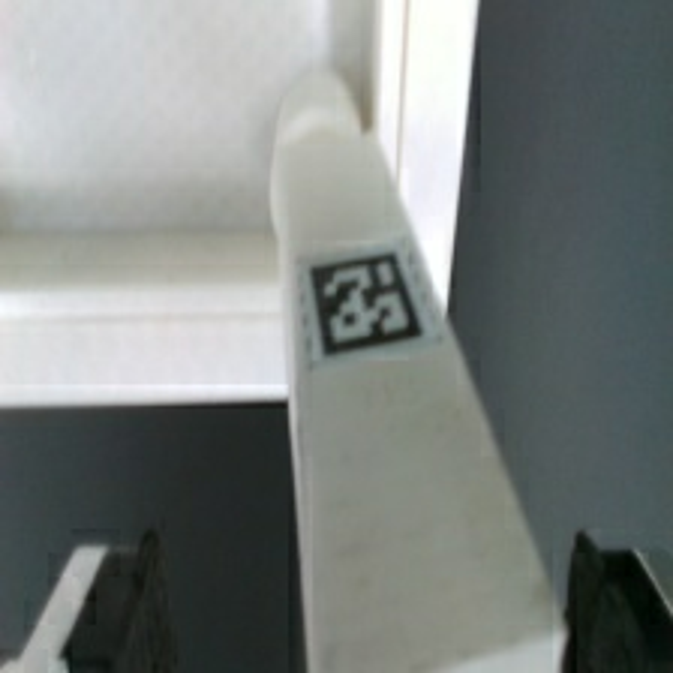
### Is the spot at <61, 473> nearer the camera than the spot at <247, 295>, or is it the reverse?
spot at <247, 295>

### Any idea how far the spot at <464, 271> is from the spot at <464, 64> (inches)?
2.6

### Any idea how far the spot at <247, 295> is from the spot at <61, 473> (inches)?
4.7

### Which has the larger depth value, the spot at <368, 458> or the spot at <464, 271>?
spot at <464, 271>

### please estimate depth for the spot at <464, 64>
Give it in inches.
5.8

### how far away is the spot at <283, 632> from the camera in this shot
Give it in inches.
10.3

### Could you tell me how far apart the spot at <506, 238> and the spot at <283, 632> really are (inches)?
6.5

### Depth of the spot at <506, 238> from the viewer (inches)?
7.8

